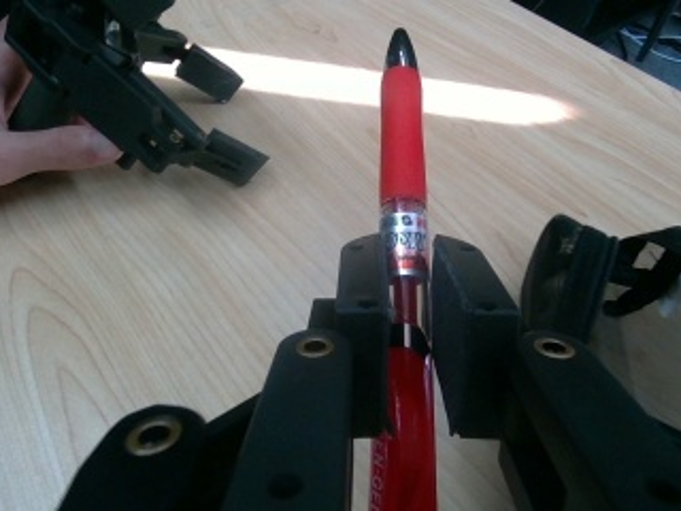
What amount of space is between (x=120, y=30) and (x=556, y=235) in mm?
229

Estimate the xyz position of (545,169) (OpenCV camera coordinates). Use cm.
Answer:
(13.9, -5.8, 30.6)

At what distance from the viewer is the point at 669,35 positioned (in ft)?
5.372

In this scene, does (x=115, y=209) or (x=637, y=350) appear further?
(x=115, y=209)

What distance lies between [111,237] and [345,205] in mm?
132

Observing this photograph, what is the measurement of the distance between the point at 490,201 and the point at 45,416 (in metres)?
0.256

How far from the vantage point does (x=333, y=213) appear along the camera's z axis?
276 mm

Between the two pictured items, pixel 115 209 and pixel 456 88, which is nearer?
pixel 115 209

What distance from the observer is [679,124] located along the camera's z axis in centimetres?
34.4

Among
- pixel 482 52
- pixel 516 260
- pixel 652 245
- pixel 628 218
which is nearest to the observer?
pixel 652 245

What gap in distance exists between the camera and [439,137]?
1.057 ft

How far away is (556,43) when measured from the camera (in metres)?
0.410

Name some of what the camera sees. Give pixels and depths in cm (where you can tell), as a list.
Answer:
- table [122, 297]: 23.7 cm
- red pen [403, 128]

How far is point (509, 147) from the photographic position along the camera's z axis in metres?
0.318

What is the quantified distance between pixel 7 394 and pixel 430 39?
39.0cm

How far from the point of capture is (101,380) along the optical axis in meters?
0.211

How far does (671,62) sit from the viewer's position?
1555mm

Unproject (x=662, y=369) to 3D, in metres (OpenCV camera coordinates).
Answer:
(0.160, 0.056, 0.221)
